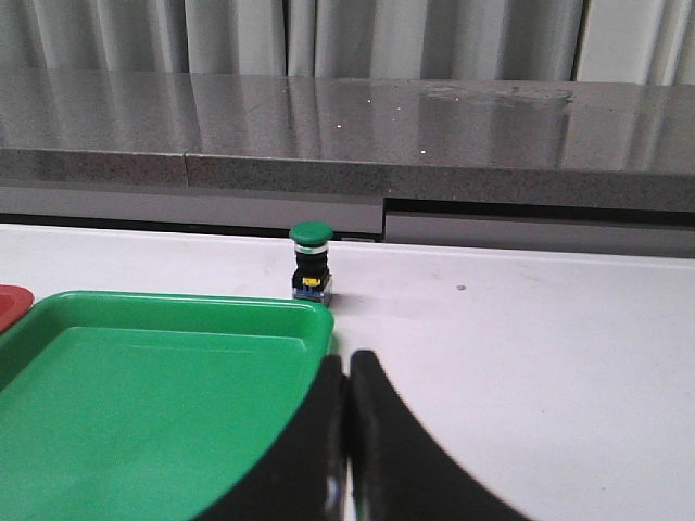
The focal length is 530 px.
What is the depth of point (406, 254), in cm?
58.3
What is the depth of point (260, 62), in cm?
113.4
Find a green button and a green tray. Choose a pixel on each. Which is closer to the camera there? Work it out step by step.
Green button: pixel (312, 232), depth ~ 45.7 cm
Green tray: pixel (143, 402), depth ~ 37.4 cm
Comparison: 37.4 < 45.7
Closer to the camera: green tray
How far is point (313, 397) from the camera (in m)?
0.093
